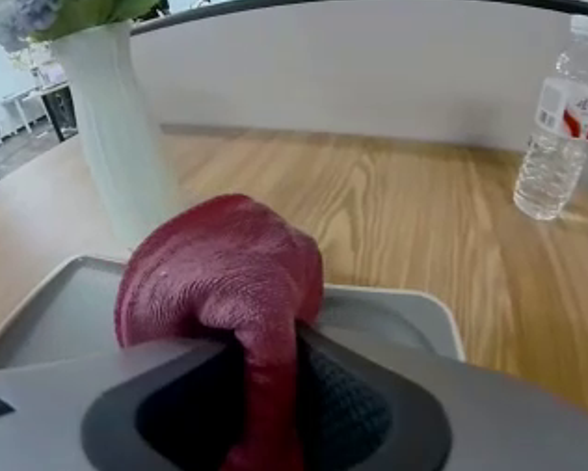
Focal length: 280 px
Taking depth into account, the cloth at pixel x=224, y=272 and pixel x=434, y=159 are forty-two centimetres apart.
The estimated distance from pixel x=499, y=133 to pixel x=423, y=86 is fifteen centimetres.
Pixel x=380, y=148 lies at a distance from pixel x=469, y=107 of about sixteen centimetres.
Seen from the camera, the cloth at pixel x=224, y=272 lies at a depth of ten centimetres.
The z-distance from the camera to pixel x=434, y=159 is forty-one centimetres.
